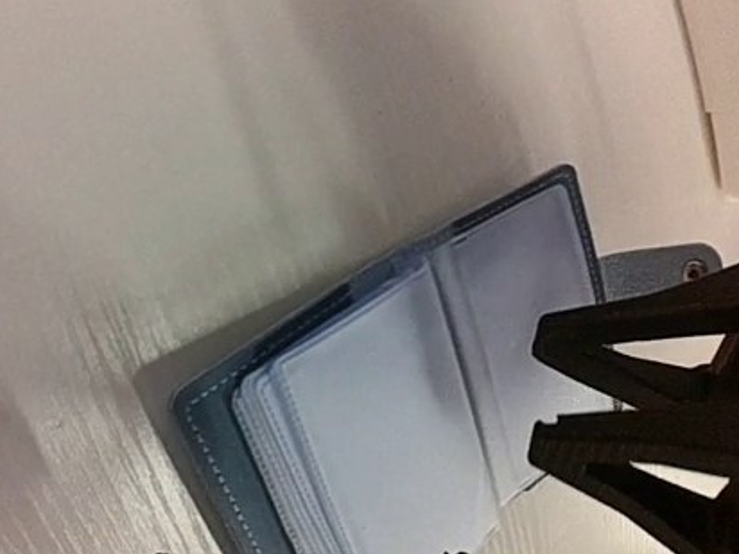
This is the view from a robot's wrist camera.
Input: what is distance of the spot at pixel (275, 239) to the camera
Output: 152 millimeters
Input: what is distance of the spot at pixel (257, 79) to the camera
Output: 147 millimeters
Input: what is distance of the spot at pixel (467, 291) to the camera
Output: 182 millimeters
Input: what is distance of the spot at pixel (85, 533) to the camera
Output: 123 millimeters
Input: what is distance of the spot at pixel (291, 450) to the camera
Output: 143 millimeters
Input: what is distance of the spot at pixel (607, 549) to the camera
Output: 276 millimeters
